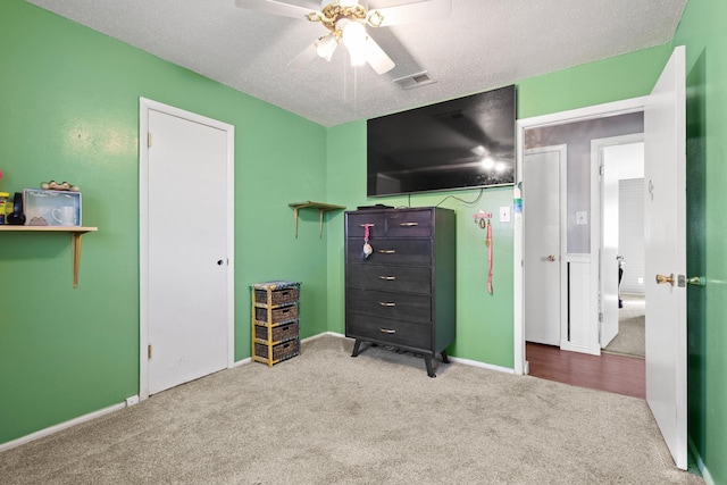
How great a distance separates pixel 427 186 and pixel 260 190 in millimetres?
1553

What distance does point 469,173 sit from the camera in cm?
292

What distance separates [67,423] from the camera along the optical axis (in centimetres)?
195

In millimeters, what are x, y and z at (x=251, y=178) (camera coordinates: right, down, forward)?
(-1007, -573, 3029)

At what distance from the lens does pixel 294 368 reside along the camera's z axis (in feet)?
9.25

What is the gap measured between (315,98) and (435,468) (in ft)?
9.55

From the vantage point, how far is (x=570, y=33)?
2096mm

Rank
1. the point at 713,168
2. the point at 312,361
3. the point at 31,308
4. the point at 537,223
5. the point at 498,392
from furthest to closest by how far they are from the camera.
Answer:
the point at 537,223
the point at 312,361
the point at 498,392
the point at 31,308
the point at 713,168

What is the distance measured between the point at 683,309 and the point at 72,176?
3.25 m

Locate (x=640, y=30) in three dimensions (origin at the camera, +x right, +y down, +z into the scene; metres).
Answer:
(1.70, -1.30, 2.06)

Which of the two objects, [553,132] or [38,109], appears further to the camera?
[553,132]

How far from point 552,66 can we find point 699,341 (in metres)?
2.01

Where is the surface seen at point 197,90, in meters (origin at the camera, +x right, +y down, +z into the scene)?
(-1.29, -1.18, 2.61)

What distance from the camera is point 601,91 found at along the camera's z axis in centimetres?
243

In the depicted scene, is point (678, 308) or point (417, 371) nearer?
point (678, 308)

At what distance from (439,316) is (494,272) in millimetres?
633

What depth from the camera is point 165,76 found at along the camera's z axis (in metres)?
2.41

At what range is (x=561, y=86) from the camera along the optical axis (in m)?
2.57

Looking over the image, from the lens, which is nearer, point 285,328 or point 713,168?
point 713,168

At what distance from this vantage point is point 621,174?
6.41 metres

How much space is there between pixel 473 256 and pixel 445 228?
0.39 m

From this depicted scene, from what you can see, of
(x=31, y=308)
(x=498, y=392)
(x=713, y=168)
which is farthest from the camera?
(x=498, y=392)

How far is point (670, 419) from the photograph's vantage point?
1653 mm
